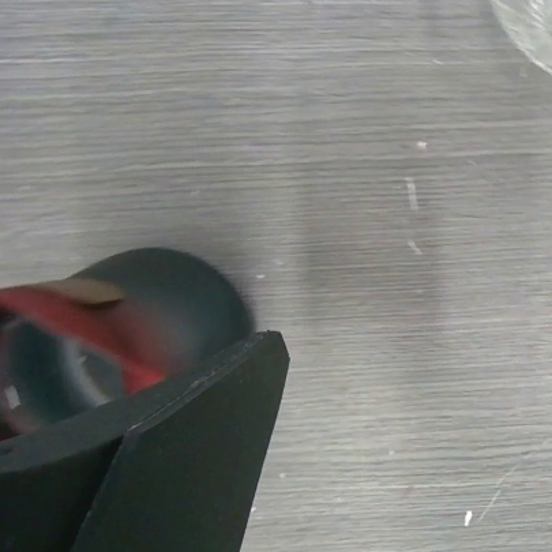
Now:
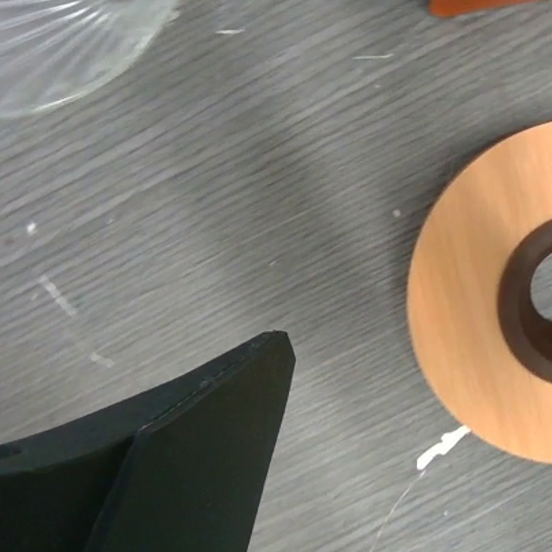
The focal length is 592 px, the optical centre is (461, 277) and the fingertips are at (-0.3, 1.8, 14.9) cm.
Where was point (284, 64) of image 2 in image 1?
out of view
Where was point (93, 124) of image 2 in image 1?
[494, 102]
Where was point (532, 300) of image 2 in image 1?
out of view
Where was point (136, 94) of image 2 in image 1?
[529, 97]
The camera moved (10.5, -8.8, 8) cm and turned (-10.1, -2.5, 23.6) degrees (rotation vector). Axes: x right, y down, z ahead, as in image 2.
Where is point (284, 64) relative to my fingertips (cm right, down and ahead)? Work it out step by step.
In image 1: out of view, so can't triangulate
Depth by eye ≈ 19.7 cm
Right of the camera = (x - centre x) × depth / focal length = (284 - 461) × 19.7 / 592 = -5.9 cm
Down from the camera = (y - centre y) × depth / focal length = (64 - 277) × 19.7 / 592 = -7.1 cm
Offset = (right, down, depth) - fingertips = (-5.9, -7.1, 19.7) - (-0.3, 1.8, 14.9) = (-5.6, -8.9, 4.8) cm
Between the fingers? no
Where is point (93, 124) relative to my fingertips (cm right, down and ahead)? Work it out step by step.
In image 1: (494, 102)
Lens distortion: small
With the camera's turn undone = (494, 102) rotated by (10.1, 2.5, -23.6) degrees = (422, -20)
Parallax in x = 422 - 93 = 329 px
Pixels from centre = 422 - 461 = -39 px
Depth = (focal length × move right - pixels from centre × move ahead) / parallax = (592 × 10.5 - (-39) × 8) / 329 = (6216 - (-312)) / 329 = 6528 / 329 = 19.8 cm
Right of the camera ≈ -12.5 cm
Down from the camera ≈ -5.2 cm
Offset = (right, down, depth) - fingertips = (-12.5, -5.2, 19.8) - (-0.3, 1.8, 14.9) = (-12.2, -7.0, 4.9) cm
Between the fingers? no
